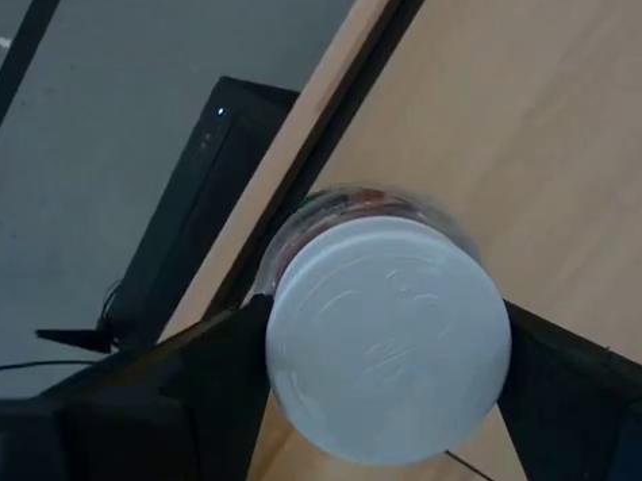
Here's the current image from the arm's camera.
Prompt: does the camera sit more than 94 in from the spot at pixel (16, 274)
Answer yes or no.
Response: No.

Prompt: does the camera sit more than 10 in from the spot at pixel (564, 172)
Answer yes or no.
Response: No.

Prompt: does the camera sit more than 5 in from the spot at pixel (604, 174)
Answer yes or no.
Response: Yes.

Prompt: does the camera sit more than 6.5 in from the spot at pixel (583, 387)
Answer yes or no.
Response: No.

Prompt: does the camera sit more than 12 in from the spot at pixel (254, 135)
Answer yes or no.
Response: Yes.

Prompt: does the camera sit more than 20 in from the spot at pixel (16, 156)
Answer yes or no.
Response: Yes.

